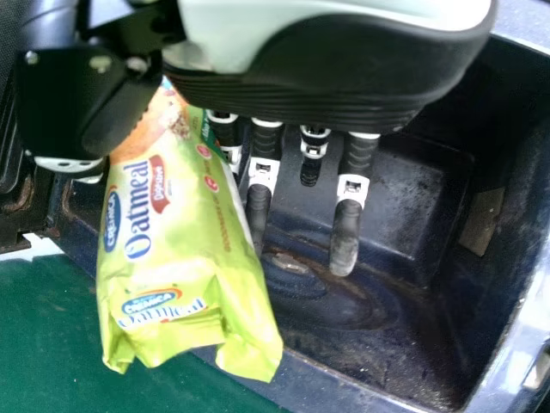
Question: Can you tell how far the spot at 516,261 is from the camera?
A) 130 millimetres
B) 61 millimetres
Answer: A)

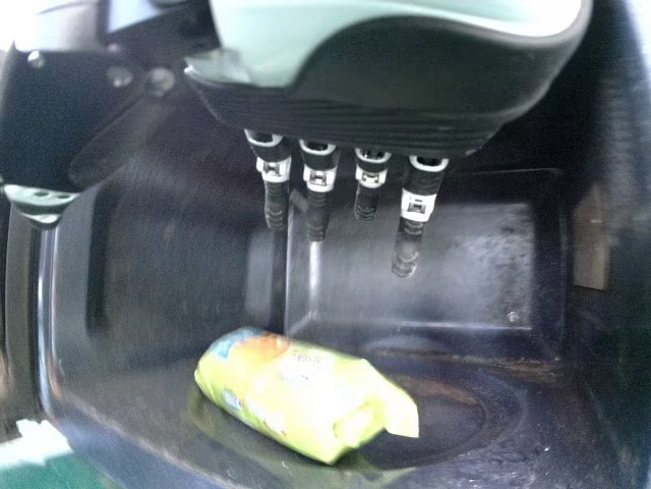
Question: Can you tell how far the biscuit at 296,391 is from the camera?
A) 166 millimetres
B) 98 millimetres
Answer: A)

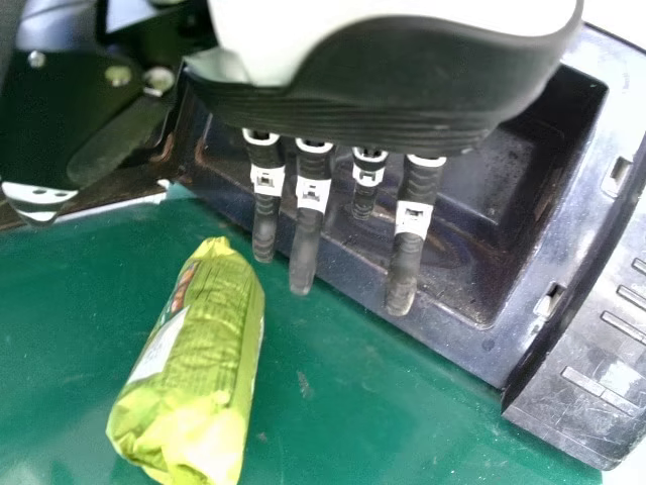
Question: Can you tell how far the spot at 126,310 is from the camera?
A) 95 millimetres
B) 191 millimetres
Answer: B)

